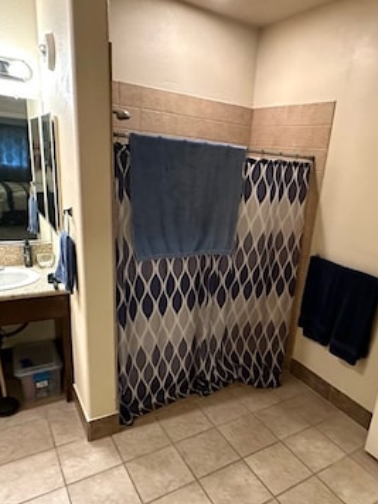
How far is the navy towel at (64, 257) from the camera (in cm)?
189.1
